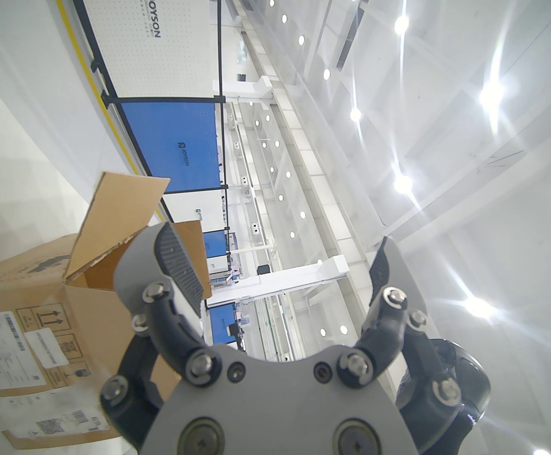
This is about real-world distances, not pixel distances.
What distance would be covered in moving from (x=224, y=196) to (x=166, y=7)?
7.771 feet

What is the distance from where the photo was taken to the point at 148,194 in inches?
14.14

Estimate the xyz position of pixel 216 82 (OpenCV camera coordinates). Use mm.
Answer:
(-667, -1479, 2035)

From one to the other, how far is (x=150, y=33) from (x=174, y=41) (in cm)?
19.6

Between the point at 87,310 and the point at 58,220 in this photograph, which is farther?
the point at 58,220

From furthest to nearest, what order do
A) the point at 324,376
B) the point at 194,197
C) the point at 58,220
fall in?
the point at 194,197, the point at 58,220, the point at 324,376

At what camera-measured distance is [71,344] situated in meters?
0.211

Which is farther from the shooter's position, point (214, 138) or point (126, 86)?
point (214, 138)

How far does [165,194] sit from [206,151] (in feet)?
3.597

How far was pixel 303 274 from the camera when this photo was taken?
5897mm

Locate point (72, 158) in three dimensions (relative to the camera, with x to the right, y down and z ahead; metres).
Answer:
(-1.497, -0.489, 1.371)

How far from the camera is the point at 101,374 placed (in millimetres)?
224

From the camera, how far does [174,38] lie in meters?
1.663

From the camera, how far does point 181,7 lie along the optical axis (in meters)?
1.513

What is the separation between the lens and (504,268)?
3022 mm

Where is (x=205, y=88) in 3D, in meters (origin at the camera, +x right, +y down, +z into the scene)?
(-0.788, -1.426, 2.054)

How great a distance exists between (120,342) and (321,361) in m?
0.258

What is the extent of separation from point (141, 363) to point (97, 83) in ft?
9.098

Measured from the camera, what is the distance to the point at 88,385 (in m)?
0.224

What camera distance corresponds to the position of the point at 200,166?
286.5 cm

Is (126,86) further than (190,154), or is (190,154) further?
(190,154)

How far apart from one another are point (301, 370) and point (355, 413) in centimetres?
1.7

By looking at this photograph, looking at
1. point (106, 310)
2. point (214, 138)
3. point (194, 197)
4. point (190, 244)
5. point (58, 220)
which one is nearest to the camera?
point (106, 310)
